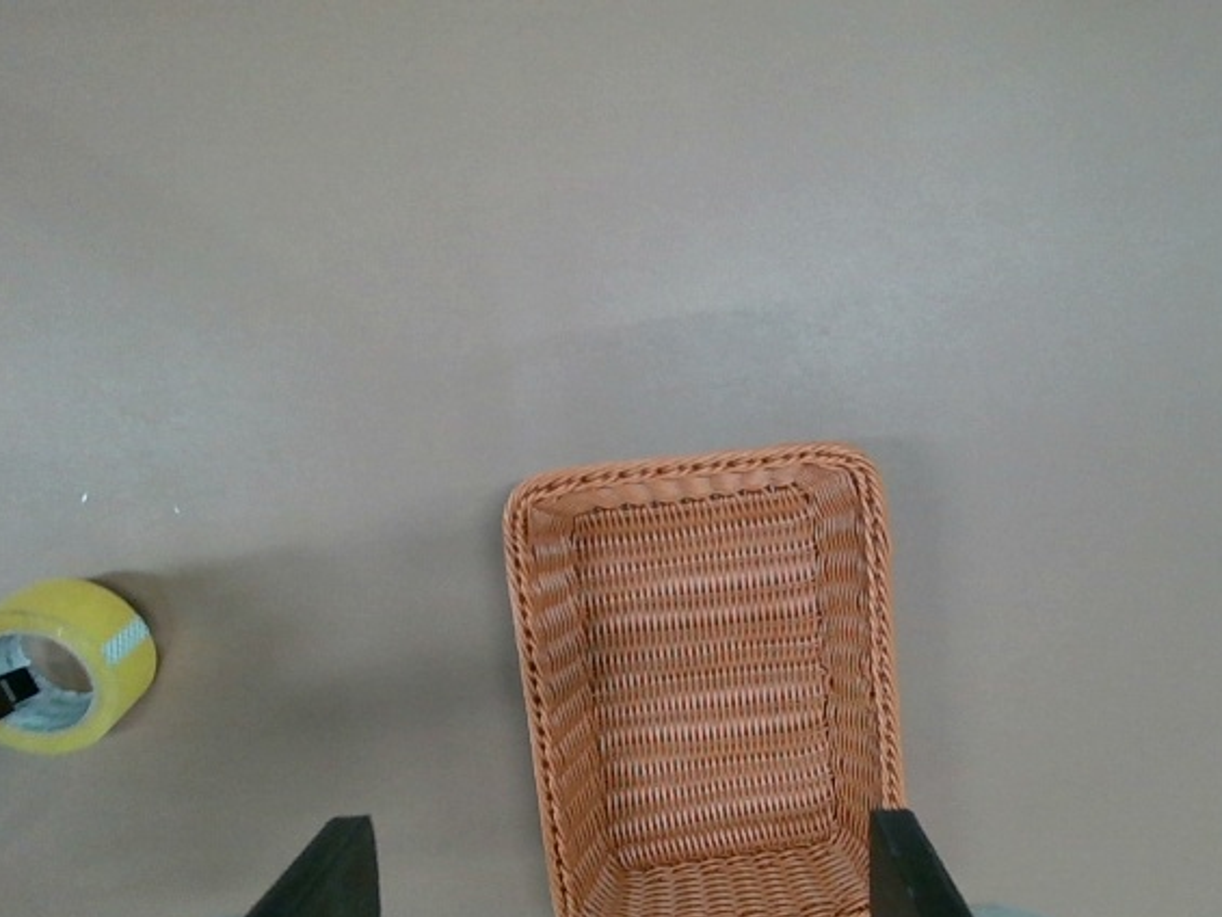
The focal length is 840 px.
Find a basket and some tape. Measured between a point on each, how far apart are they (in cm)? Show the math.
Basket: pixel (708, 695), depth ≈ 60.4 cm
Tape: pixel (50, 662), depth ≈ 59.9 cm
Difference across the image ≈ 47.6 cm
Depth difference = 60.4 − 59.9 = 0.5 cm
Total distance = √(difference across the image² + depth difference²) = √(47.6² + 0.5²) = 47.6 cm
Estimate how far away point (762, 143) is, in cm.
55.6
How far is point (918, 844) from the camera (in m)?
0.133
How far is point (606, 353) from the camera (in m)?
0.576
